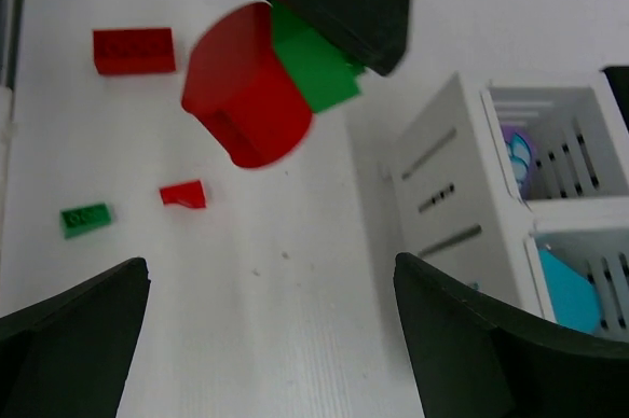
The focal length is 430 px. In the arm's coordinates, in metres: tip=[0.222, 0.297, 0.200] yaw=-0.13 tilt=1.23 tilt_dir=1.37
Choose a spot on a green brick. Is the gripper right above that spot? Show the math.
Green brick: pixel (83, 219)
Where the gripper would land: (232, 319)
Gap right in the image ≈ -0.111 m
Gap up in the image ≈ 0.067 m
Image right, in the arm's axes = (cos(yaw), sin(yaw)) = (cos(-0.13), sin(-0.13)) = (0.992, -0.130)
Image up, in the arm's axes = (-sin(yaw), cos(yaw)) = (0.130, 0.992)
Move = gap right × image right + gap up × image up = -0.111 × (0.992, -0.130) + 0.067 × (0.130, 0.992) = (-0.101, 0.081) m
Target = tip + move = (0.222, 0.297) + (-0.101, 0.081) = (0.121, 0.378) m
Length of the move = √((-0.101)² + 0.081²) = 0.129 m
Lined up (within 0.02 m)? 0.129 ≥ 0.02, so no
